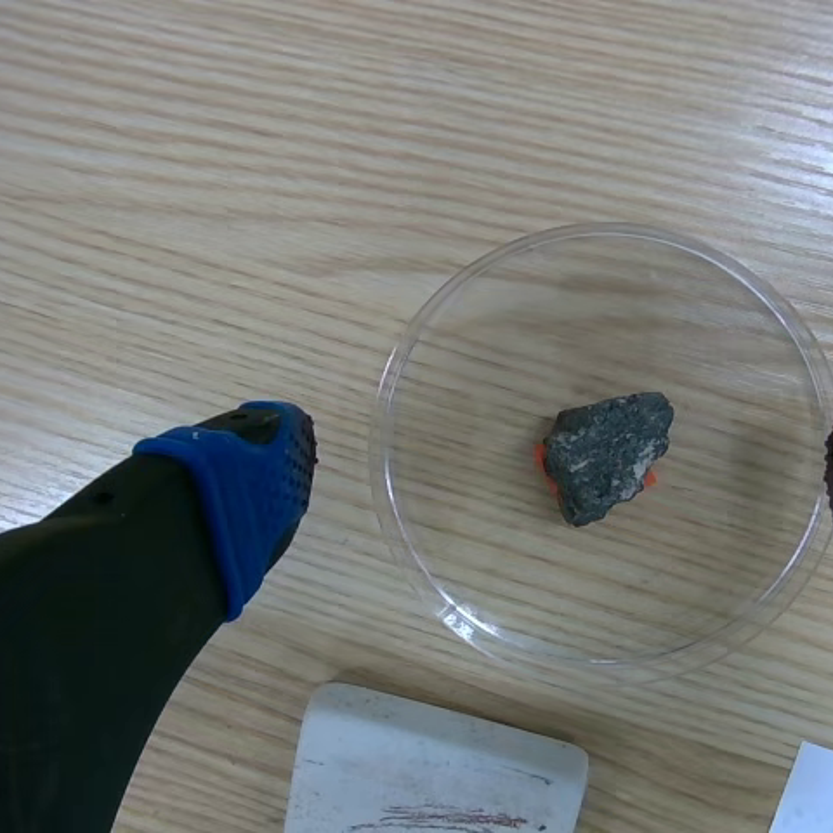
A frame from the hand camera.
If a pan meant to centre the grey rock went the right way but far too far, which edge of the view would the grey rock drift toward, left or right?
Left
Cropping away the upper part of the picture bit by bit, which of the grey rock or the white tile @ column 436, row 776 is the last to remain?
The white tile
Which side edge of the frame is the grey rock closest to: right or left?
Right
